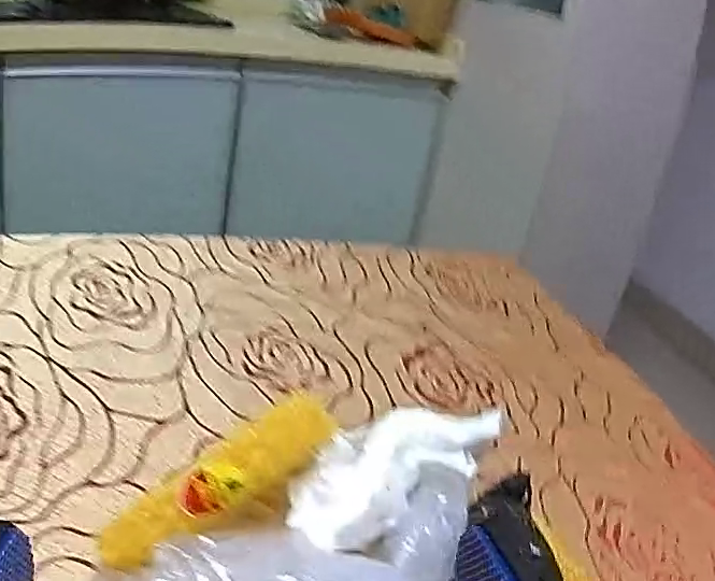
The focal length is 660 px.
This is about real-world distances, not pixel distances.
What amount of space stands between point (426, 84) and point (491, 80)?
4.99 inches

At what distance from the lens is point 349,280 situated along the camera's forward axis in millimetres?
476

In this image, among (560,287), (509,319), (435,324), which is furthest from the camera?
(560,287)

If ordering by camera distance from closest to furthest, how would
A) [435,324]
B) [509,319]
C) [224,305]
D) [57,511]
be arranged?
[57,511] → [224,305] → [435,324] → [509,319]

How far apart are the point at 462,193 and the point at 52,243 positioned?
835 millimetres

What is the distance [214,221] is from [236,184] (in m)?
0.071

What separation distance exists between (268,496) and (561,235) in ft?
3.191

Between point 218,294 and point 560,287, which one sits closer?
point 218,294

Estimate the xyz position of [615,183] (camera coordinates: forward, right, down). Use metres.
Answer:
(1.063, 0.443, -0.187)

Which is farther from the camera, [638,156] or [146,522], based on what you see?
[638,156]

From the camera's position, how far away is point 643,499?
0.324 meters

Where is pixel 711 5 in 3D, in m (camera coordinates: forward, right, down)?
(1.990, 1.307, -1.034)

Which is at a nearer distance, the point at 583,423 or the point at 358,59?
the point at 583,423

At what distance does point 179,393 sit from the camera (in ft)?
1.046

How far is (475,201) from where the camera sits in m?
1.123

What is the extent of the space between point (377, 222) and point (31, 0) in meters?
0.764

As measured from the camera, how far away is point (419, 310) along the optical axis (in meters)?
0.457

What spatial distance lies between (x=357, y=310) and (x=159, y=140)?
2.128ft

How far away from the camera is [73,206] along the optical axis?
0.945 meters

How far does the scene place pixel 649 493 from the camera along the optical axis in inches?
12.98

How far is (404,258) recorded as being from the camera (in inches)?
20.68

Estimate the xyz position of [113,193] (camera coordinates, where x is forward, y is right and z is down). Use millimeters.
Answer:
(966, -369, -156)

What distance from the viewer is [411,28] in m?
1.149
